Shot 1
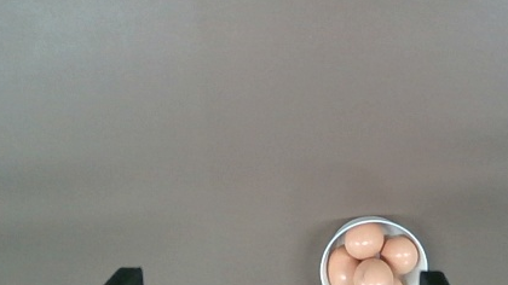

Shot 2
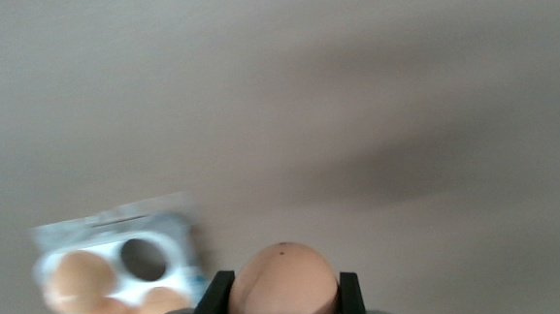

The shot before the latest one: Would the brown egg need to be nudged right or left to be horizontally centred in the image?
Left.
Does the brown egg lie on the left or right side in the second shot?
Left.
